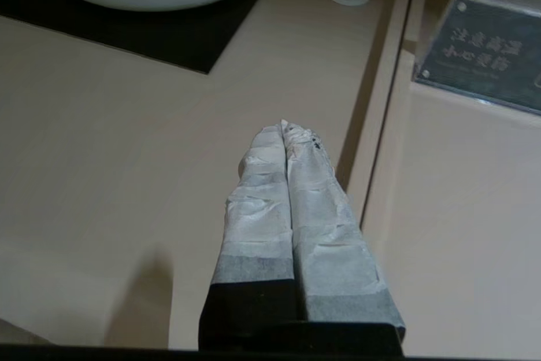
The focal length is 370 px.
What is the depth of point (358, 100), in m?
0.374
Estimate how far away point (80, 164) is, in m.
0.329
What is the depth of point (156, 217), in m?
0.302
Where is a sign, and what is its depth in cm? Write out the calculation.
Position in the image: (514, 58)
Edge pixels: (510, 107), (535, 8)
Apparent size = sqrt((535 - 510)^2 + (107 - 8)^2) = 102 px
Actual size ≈ 9.7 cm
Distance = focal length * actual size / apparent size = 370 * 9.7 / 102 = 35.2 cm
